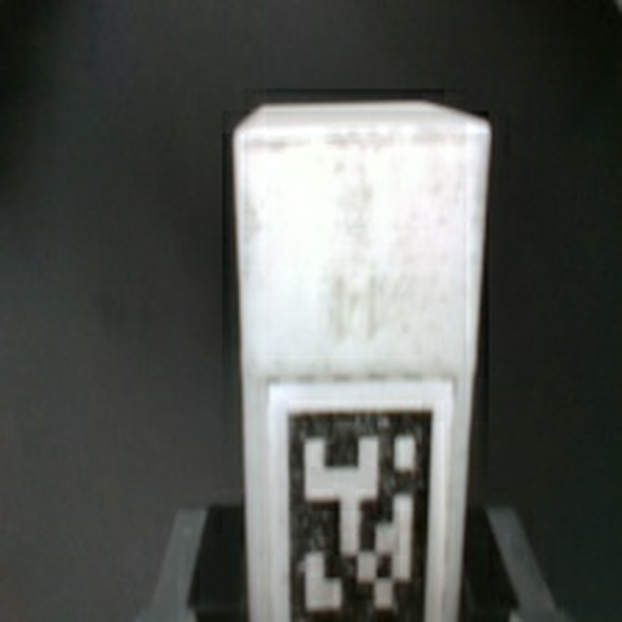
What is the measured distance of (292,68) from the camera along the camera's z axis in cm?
9.7

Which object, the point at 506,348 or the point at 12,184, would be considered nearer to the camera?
the point at 12,184

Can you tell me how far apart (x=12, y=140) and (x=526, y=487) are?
136 millimetres

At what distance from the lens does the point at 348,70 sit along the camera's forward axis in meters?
0.099

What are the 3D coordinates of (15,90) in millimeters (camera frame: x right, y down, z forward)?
(-62, -25, 91)

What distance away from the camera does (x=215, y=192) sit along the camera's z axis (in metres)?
0.099

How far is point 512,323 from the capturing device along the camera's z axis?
115 millimetres

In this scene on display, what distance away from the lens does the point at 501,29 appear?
102 mm

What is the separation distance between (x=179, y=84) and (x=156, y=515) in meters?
0.059

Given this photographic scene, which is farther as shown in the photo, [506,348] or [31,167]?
[506,348]

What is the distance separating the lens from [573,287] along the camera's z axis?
0.115 m

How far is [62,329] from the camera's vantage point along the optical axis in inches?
3.93

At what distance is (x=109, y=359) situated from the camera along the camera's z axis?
102 mm

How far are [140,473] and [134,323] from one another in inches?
0.85

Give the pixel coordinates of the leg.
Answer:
[362, 279]

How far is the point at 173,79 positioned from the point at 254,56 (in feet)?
0.057

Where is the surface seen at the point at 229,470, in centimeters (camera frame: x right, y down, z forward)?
(-2.2, 2.3, 11.1)
